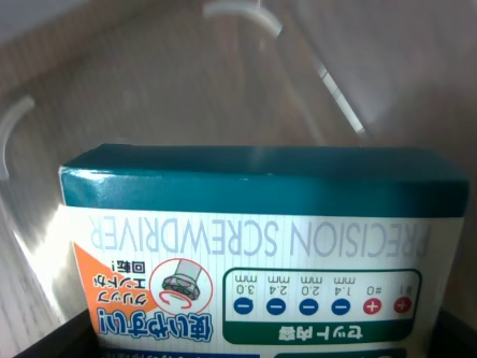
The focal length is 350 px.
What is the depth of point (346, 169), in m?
0.06
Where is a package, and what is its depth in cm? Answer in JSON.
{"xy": [265, 253], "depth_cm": 6.1}
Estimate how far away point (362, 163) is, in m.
0.07
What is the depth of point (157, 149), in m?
0.07
